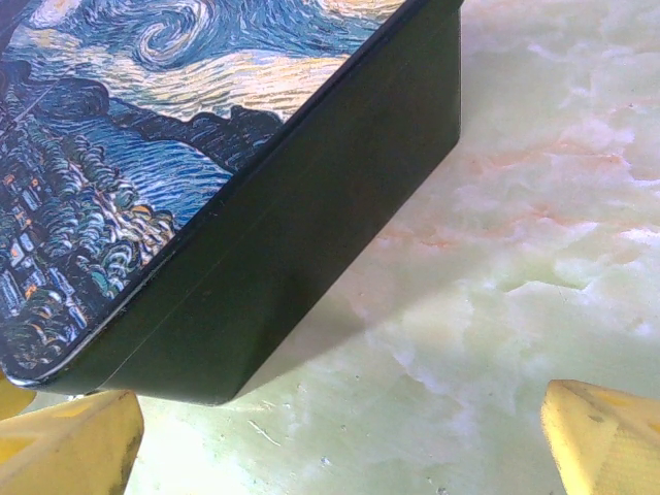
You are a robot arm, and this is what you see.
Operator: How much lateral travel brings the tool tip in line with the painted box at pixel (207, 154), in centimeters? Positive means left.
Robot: 3.5
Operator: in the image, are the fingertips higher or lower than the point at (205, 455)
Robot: higher
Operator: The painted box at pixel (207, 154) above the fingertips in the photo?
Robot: yes
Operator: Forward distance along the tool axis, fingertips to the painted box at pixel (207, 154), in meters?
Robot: 0.036
